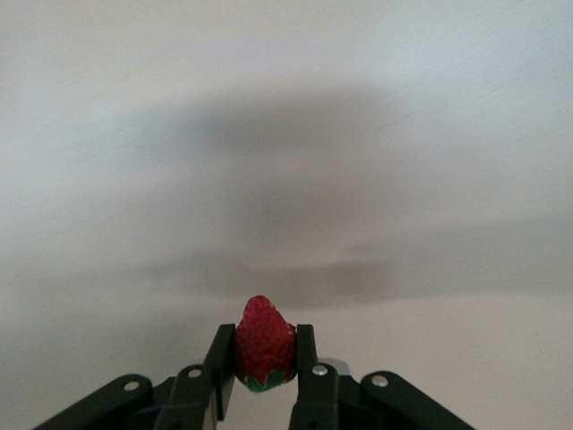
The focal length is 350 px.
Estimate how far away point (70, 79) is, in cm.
20.8
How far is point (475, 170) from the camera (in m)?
0.180
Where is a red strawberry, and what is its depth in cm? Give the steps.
Location: (265, 339)
Opposite edges: (265, 297), (265, 390)
Size in the image = 390 - 297 = 93 px
True size ≈ 3.9 cm
Depth = focal length · true size / size in the image = 350 · 3.9 / 93 = 14.7 cm
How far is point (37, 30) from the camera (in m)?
0.202
